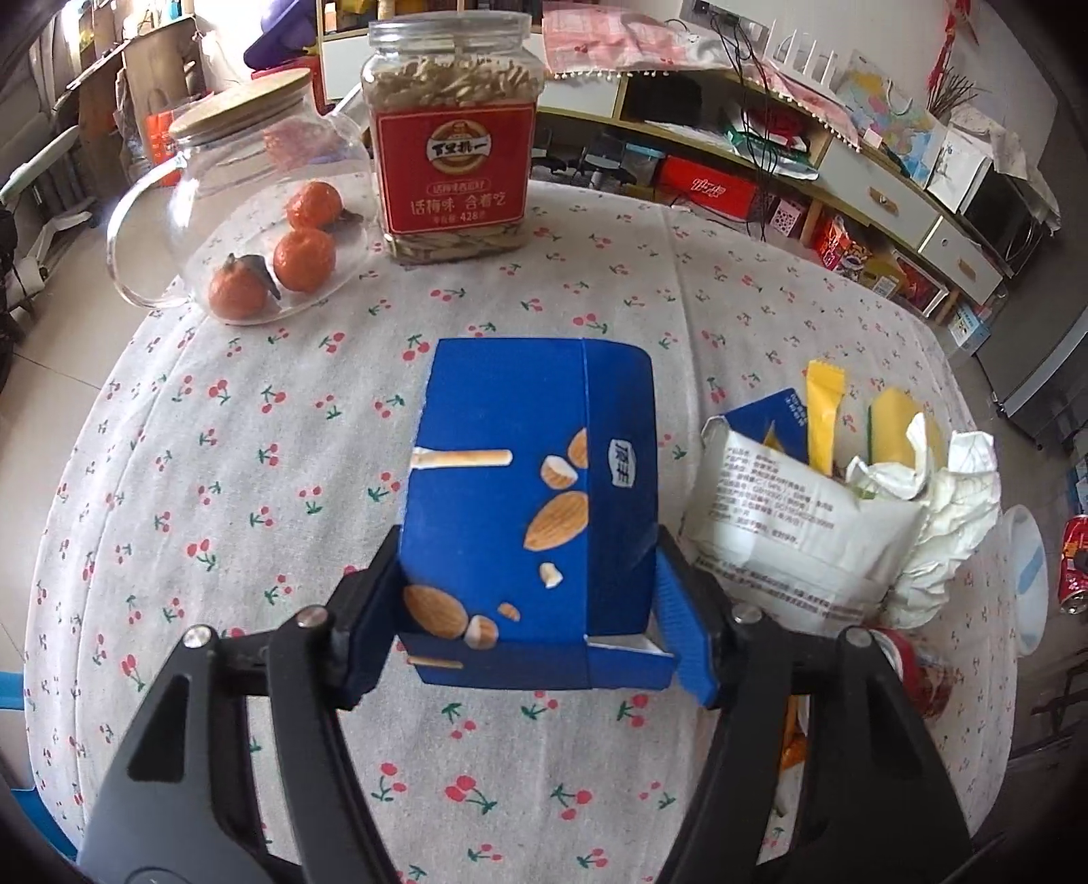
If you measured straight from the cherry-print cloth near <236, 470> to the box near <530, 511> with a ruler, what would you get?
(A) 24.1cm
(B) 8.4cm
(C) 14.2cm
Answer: (C)
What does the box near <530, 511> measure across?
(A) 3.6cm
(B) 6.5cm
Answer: (B)
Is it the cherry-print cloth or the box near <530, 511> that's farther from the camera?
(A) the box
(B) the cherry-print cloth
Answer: (B)
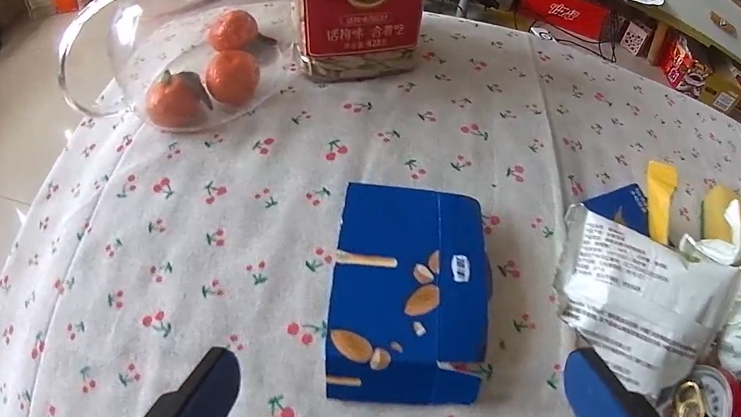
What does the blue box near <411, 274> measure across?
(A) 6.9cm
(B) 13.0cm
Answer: (A)
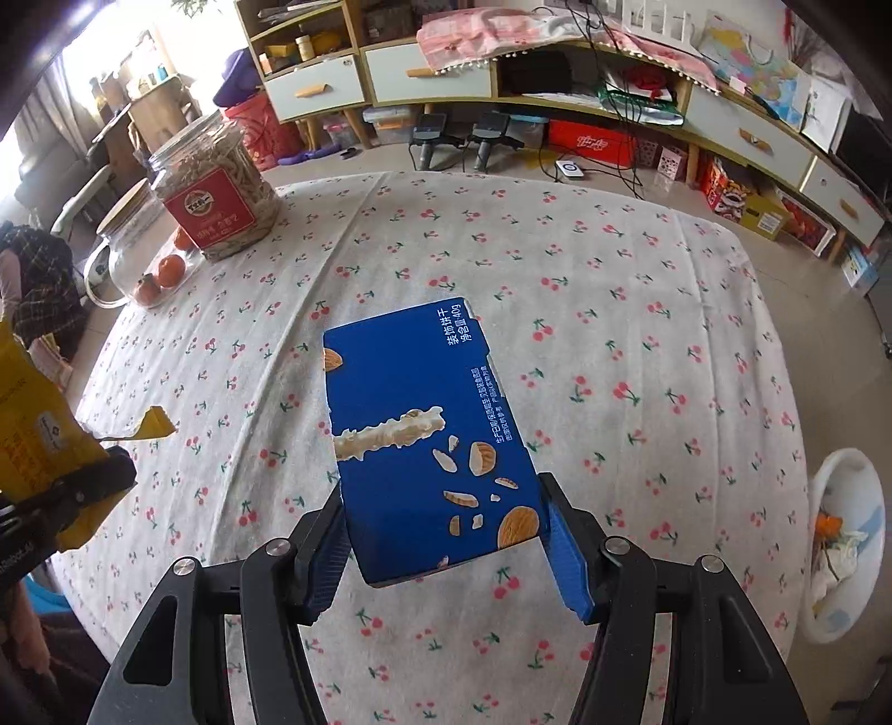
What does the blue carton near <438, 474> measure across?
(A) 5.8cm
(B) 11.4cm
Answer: (A)
